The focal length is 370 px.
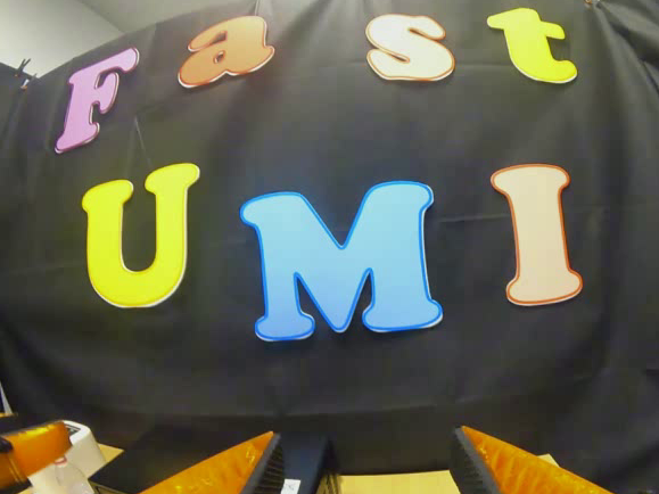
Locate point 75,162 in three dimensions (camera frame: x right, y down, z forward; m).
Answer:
(-0.618, -0.252, 0.706)

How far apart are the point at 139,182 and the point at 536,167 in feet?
2.51

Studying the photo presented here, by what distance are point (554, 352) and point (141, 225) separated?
82.9 cm

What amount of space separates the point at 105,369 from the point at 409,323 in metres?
0.65

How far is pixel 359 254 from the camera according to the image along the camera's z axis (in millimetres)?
596

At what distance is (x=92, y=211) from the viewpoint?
0.68 m

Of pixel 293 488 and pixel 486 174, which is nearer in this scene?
pixel 293 488

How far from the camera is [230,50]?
2.214 feet

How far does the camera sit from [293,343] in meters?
0.60

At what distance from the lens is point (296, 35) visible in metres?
0.66

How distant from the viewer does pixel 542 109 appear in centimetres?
57.7

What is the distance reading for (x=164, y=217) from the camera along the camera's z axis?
0.65 meters

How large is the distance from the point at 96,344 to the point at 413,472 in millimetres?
729

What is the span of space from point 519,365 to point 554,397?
0.389 feet

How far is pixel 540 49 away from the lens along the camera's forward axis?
588 millimetres

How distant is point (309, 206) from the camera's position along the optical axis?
0.62 m

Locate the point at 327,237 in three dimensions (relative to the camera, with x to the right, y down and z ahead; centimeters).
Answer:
(-0.4, -1.8, 60.6)

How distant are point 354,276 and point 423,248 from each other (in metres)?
0.13

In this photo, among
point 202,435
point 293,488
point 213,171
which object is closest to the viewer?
point 293,488

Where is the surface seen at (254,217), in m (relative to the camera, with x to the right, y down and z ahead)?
(-0.131, -0.059, 0.626)

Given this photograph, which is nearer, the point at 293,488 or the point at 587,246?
the point at 293,488

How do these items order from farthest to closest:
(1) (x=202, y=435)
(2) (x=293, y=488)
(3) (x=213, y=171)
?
(3) (x=213, y=171) > (1) (x=202, y=435) > (2) (x=293, y=488)

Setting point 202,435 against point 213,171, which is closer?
point 202,435
